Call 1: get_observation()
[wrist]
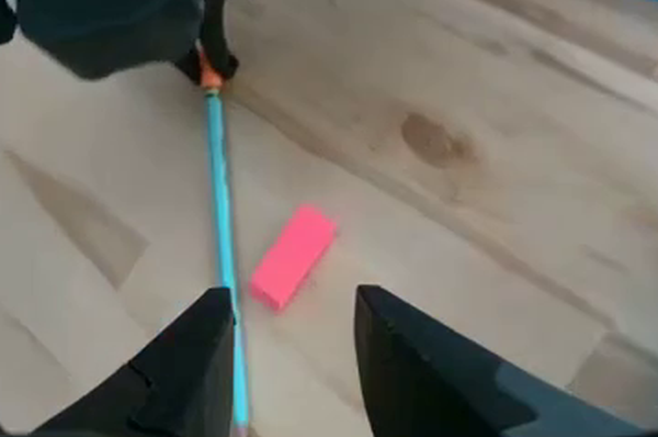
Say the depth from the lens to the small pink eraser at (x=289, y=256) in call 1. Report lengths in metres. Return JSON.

{"estimate_m": 0.276}

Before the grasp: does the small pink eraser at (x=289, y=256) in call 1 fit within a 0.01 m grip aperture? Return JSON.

{"estimate": false}

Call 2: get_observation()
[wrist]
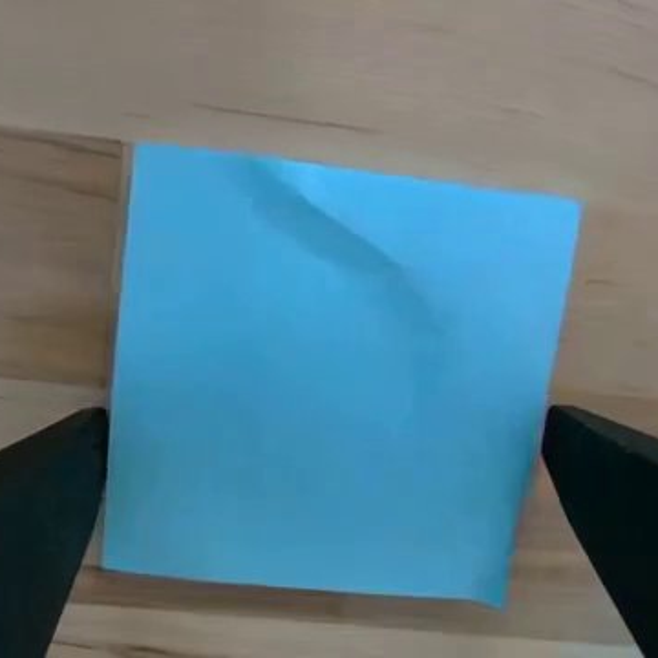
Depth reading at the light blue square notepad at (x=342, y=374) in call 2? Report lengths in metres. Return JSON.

{"estimate_m": 0.103}

